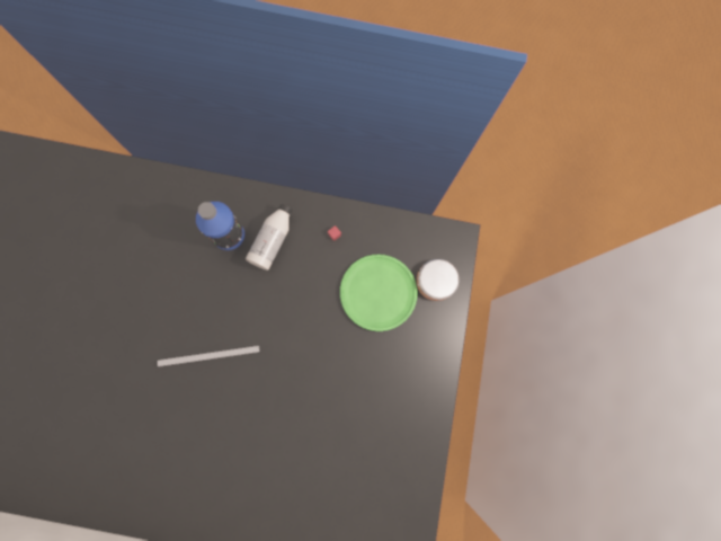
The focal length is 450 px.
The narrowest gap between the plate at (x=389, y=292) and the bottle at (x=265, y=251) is 14.9 centimetres.
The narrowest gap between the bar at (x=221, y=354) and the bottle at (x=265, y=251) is 15.8 centimetres.
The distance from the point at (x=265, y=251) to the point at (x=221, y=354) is 22.6 centimetres.
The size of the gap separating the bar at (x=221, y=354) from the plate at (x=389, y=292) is 19.1 centimetres.
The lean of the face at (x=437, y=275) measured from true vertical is 90°.
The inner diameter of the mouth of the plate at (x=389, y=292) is 15.2 centimetres.
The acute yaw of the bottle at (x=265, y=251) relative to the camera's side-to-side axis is 66°.
